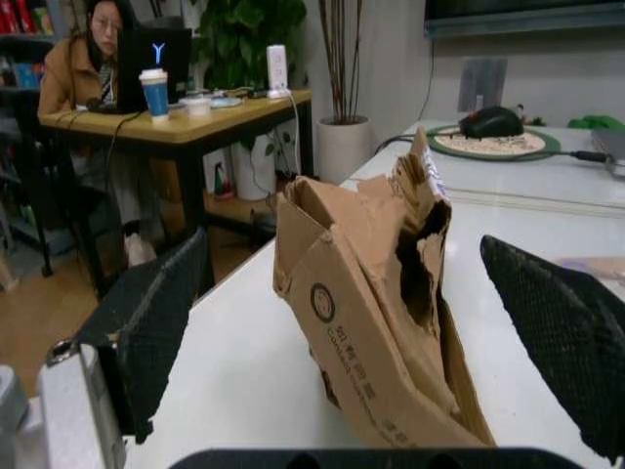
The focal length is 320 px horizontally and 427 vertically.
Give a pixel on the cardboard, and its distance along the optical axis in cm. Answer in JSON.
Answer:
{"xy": [376, 294], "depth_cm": 10.8}

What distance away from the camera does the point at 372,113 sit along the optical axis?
2413 mm

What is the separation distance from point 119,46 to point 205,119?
425 millimetres

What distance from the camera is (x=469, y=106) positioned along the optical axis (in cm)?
157.5

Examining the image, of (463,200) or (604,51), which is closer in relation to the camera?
(463,200)

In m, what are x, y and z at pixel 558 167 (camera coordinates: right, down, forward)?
(0.333, -0.067, 0.421)

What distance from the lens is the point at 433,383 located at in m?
0.106

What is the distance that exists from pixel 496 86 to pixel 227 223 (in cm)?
159.8

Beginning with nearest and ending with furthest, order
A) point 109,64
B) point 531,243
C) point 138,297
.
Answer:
point 138,297, point 531,243, point 109,64

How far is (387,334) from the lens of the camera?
0.103m

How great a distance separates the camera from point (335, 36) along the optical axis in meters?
2.111

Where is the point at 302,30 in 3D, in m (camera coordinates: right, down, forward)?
(-0.068, -1.230, 2.540)

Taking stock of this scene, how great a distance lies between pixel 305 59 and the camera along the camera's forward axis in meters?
2.597

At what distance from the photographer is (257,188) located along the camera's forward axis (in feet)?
8.279

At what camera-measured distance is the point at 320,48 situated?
250.5 cm

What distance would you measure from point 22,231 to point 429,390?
2.847 metres

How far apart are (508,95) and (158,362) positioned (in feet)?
7.633

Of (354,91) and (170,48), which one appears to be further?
(354,91)
